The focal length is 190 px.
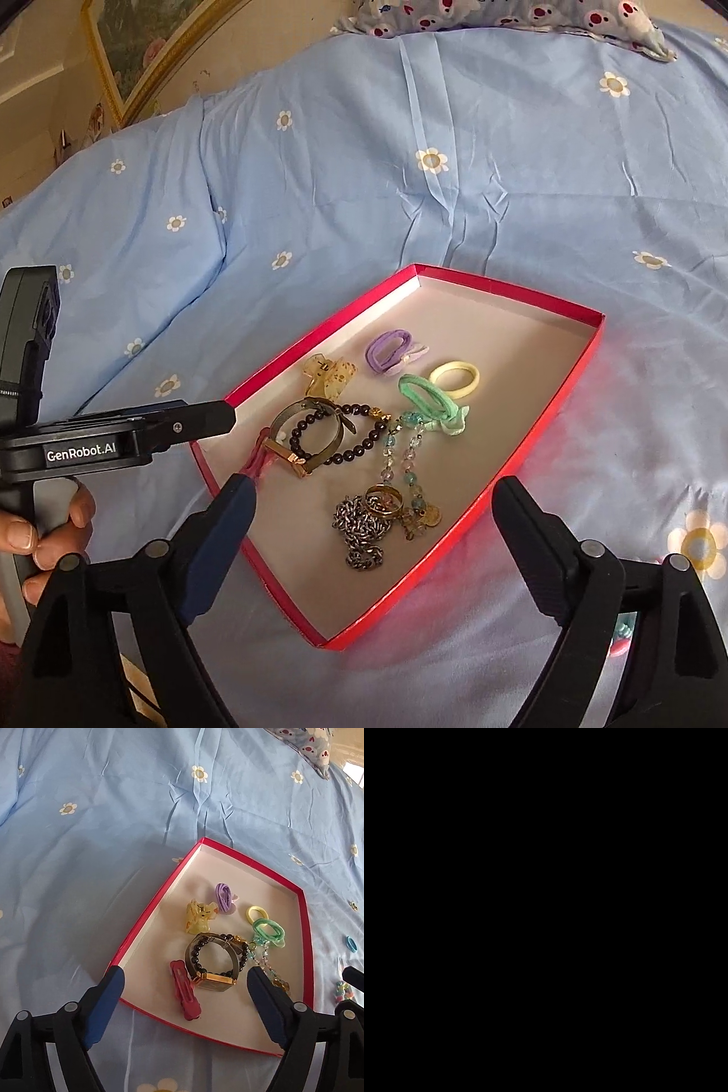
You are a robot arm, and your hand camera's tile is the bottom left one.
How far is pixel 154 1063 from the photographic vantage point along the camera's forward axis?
0.120 metres

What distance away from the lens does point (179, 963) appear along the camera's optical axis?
175mm

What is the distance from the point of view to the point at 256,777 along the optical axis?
1.304 feet

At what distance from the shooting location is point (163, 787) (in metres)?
0.381

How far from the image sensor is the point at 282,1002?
6.9 cm

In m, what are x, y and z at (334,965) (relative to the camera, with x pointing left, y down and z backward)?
(-0.257, 0.090, -0.231)

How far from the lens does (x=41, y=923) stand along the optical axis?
19.0 centimetres

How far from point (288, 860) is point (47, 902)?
0.486m

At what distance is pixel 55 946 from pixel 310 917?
0.401 meters

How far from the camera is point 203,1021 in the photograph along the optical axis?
0.152m

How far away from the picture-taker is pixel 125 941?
0.512 feet

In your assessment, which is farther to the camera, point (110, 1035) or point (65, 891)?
point (65, 891)

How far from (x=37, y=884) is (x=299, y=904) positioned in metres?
0.431

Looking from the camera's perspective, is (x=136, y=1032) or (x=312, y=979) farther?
(x=312, y=979)

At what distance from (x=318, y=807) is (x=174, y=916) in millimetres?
592

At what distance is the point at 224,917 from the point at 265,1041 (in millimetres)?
160

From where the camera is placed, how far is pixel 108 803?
373 mm

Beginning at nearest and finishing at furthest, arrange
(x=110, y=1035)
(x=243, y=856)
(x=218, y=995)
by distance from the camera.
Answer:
1. (x=110, y=1035)
2. (x=218, y=995)
3. (x=243, y=856)

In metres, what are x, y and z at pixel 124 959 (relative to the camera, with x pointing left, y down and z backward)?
(0.053, 0.044, -0.163)

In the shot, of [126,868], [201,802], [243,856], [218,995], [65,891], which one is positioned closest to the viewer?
[218,995]

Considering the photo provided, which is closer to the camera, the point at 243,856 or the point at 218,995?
the point at 218,995

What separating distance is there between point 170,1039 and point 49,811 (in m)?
0.523

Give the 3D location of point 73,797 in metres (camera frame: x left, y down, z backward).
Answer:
(0.275, -0.289, -0.359)
